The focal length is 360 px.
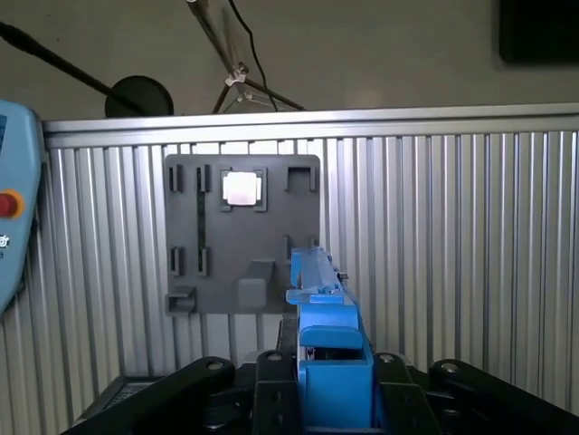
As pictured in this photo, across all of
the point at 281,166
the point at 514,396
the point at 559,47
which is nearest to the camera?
the point at 514,396

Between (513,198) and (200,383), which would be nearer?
(200,383)

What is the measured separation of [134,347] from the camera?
1.619 ft

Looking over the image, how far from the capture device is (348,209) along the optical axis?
0.493 metres

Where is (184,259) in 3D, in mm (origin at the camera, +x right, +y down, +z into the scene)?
(-140, 50, 479)

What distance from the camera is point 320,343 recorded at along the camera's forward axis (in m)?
0.116

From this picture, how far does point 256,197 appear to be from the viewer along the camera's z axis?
18.51 inches

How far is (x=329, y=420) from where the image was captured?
0.104 metres

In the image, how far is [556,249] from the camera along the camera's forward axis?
1.619 feet

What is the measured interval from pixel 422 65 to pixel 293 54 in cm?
46.2

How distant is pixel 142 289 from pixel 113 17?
3.879 ft

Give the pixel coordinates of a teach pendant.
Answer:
[14, 218]

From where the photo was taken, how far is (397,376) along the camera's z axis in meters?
0.105

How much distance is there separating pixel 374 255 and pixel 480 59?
1.141m

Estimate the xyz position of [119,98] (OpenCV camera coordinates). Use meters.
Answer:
(-0.537, -0.394, 1.128)

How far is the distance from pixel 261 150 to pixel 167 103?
87.2 centimetres

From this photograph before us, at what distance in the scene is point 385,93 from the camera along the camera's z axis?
126.6cm

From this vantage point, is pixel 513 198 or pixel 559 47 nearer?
pixel 513 198
